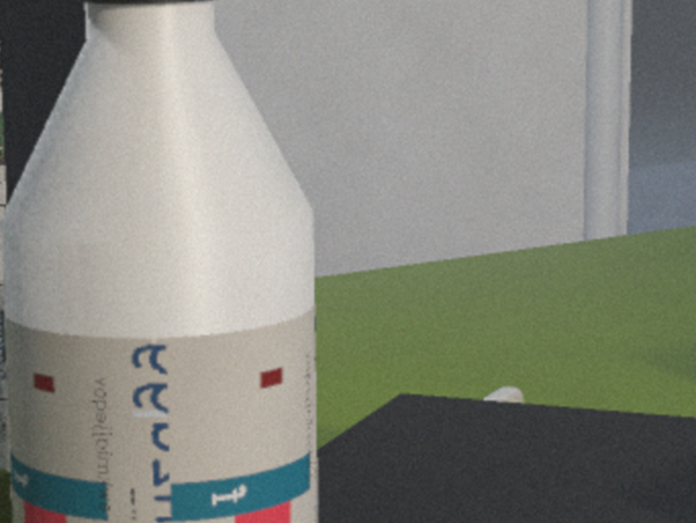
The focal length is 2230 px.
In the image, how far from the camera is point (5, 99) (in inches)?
82.34

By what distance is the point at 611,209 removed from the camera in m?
1.766

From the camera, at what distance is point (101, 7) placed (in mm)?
453

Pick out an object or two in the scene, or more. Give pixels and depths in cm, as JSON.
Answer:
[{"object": "bottle", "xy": [168, 401], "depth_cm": 44.4}]

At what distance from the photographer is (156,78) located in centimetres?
44.8

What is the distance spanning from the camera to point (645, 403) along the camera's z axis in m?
0.849

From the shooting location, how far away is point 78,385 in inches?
17.56

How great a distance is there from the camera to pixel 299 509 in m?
0.466

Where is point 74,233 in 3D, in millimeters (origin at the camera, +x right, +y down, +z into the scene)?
(-54, -6, 441)

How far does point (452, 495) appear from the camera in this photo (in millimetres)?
624
